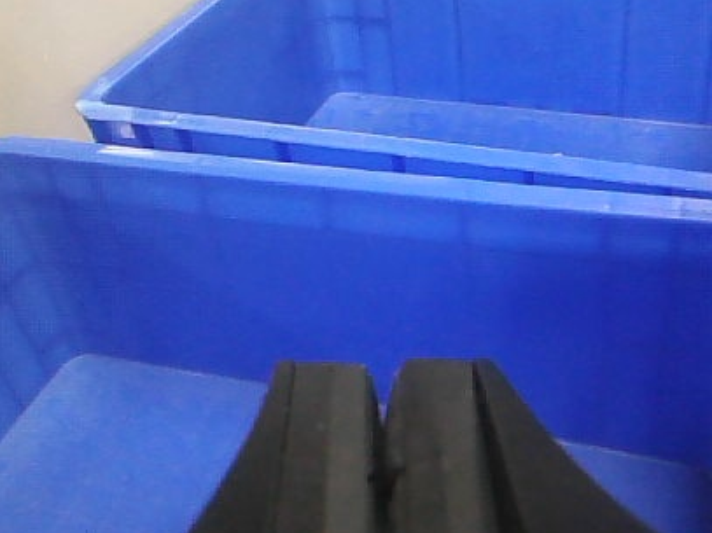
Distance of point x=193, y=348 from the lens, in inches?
20.2 inches

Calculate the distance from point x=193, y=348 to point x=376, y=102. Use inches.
12.9 inches

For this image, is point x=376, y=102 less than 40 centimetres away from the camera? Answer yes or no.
no

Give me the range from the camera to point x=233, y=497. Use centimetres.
9.0 centimetres

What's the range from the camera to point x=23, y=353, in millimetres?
514 millimetres

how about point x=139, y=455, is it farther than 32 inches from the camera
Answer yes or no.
no

